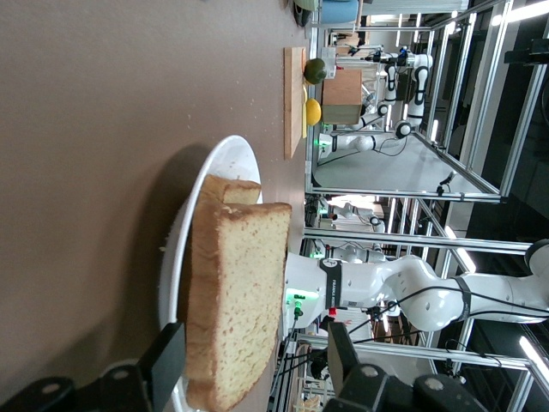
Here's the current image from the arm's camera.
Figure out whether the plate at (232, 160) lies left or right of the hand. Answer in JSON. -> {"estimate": "left"}
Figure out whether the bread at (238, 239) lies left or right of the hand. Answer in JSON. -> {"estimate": "left"}
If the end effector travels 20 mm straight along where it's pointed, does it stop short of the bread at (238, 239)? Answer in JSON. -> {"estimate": true}
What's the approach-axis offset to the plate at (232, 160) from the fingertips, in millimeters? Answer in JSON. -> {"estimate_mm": 116}
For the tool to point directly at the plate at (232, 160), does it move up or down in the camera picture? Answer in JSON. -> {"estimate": "up"}
